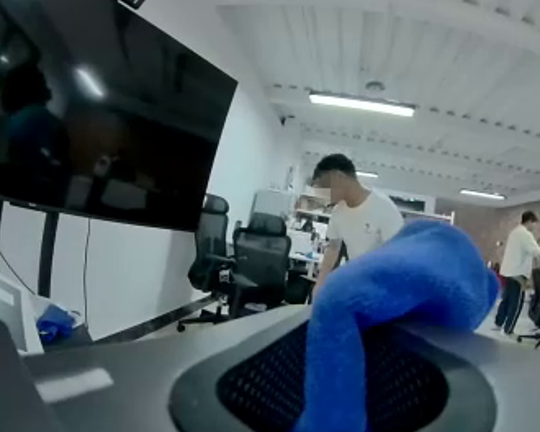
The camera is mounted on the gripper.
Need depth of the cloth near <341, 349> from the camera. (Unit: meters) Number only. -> 0.078
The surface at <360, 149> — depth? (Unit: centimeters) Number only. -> 407.2
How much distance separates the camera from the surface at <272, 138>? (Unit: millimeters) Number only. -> 3835
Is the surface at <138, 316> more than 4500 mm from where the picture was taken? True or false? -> False
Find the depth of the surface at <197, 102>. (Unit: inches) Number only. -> 39.0
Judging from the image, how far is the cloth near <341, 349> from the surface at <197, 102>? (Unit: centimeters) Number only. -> 109.8
